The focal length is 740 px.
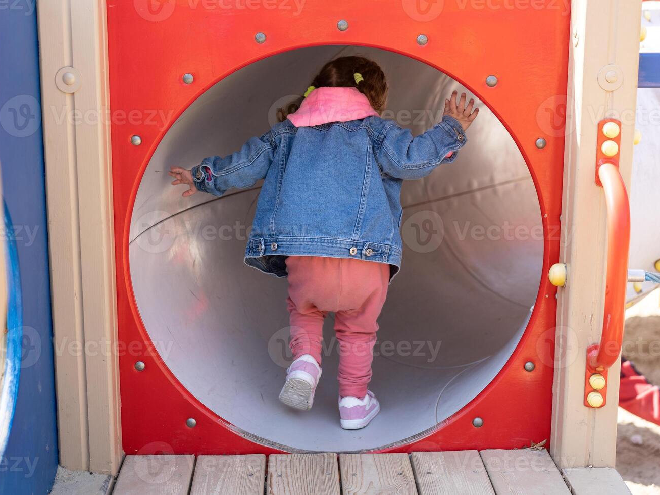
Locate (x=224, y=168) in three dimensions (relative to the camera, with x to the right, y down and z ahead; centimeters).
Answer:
(-32, -24, 223)

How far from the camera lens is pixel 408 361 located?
2770 mm

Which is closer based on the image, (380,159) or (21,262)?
(21,262)

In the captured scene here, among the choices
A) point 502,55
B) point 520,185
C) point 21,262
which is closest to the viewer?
point 21,262

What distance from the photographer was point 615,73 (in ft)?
6.14

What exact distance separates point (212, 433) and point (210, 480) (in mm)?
157

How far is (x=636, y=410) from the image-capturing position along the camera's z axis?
3.41 meters

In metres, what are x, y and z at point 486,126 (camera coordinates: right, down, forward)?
(0.79, -0.61, 3.76)

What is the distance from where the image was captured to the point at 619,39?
186 cm

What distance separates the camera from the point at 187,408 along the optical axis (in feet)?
6.72

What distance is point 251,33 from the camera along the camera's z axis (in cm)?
190

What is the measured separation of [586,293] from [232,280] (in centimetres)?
143

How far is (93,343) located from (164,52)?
2.55ft

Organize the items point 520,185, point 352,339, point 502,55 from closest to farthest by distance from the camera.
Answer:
point 502,55, point 352,339, point 520,185

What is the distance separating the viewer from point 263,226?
219 centimetres

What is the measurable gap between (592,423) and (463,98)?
3.10ft

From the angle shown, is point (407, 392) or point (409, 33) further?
point (407, 392)

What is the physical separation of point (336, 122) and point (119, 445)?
111 cm

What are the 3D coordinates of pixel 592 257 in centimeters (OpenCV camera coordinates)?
(68, 3, 193)

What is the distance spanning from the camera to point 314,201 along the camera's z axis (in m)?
2.11

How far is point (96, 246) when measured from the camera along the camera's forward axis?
1889 millimetres

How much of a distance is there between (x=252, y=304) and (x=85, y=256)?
1.09 meters

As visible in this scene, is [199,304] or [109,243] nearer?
[109,243]
